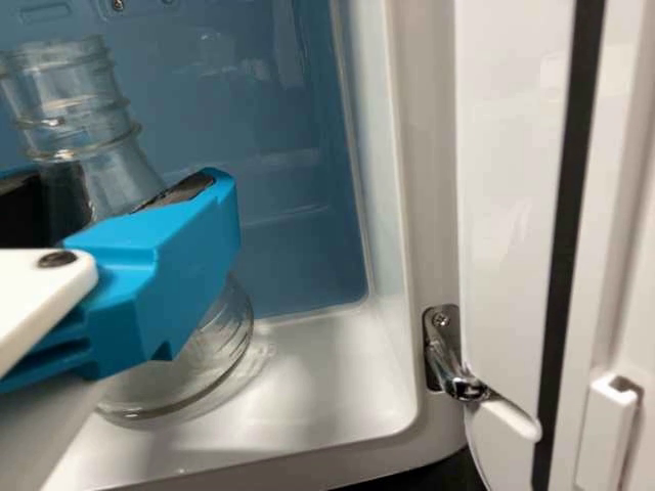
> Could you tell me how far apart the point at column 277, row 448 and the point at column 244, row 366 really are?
5.0 cm
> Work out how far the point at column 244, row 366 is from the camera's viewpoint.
20.7 cm
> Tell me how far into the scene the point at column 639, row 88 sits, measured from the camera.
7.2 cm
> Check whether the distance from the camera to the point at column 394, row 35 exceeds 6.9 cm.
yes
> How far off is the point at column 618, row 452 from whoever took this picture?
9.8 cm
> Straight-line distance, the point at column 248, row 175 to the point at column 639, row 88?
16.5 cm
